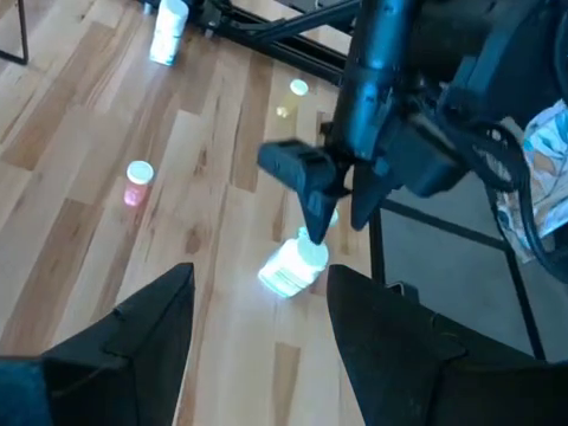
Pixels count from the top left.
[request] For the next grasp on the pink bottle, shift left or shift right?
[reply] The answer is left.
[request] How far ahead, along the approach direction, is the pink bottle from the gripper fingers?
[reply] Something like 30.4 centimeters.
